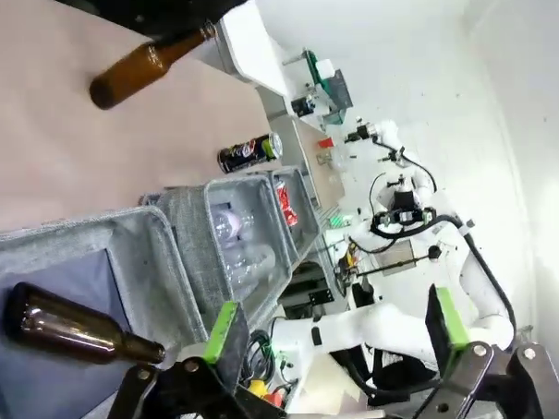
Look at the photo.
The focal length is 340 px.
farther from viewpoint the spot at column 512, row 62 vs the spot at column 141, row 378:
spot at column 512, row 62
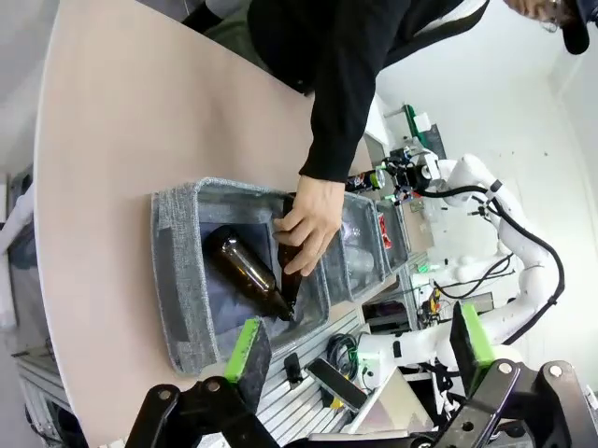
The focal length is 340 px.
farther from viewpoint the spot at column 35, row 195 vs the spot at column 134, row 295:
spot at column 134, row 295
